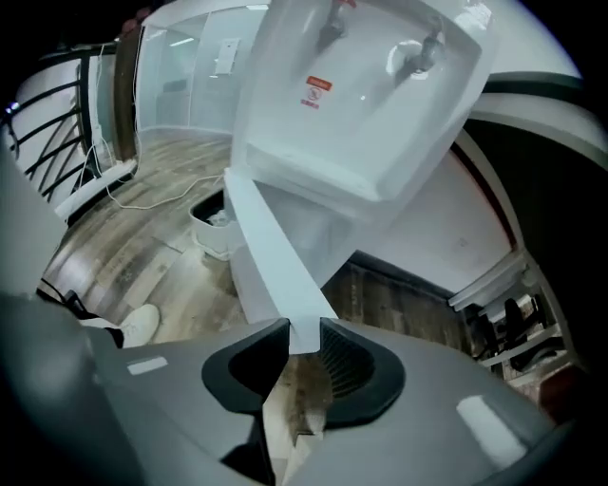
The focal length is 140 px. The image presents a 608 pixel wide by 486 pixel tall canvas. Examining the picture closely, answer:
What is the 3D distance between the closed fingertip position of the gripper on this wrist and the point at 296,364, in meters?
0.421

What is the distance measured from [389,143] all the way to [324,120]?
0.099 metres

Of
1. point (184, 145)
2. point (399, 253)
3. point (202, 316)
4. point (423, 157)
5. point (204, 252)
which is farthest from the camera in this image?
point (184, 145)

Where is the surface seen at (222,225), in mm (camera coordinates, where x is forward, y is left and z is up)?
(449, 279, 62)

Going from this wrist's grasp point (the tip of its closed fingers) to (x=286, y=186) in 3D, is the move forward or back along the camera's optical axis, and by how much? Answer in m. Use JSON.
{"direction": "forward", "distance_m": 0.081}

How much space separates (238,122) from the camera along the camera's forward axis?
0.518 ft

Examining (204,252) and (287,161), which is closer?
(287,161)

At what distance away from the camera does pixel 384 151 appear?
17.4cm

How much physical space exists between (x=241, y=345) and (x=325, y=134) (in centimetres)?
24.9

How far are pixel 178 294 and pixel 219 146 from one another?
168.4 cm

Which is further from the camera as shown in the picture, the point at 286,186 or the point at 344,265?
the point at 344,265

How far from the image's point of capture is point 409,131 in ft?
0.470

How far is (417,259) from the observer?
0.631 m

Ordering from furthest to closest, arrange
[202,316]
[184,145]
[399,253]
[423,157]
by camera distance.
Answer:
[184,145], [399,253], [202,316], [423,157]

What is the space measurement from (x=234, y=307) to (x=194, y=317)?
134 mm

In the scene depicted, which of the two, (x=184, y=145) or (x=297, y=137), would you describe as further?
(x=184, y=145)

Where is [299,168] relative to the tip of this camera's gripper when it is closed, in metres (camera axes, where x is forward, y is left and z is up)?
(0.059, -0.001, 0.146)

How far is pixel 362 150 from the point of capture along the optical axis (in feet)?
0.596

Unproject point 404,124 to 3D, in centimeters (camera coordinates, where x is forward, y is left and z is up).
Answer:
(14.1, -13.8, 16.5)

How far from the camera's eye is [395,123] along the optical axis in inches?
5.67

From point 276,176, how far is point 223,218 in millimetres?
386

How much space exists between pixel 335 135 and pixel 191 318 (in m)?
0.583

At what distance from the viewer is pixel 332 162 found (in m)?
0.201

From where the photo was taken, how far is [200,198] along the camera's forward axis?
2.295 feet

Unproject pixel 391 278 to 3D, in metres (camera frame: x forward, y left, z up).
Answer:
(0.753, -0.511, -0.206)

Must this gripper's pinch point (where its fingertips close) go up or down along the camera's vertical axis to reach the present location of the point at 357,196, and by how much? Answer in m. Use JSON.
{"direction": "up", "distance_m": 0.114}

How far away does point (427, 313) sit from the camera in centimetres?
66.6
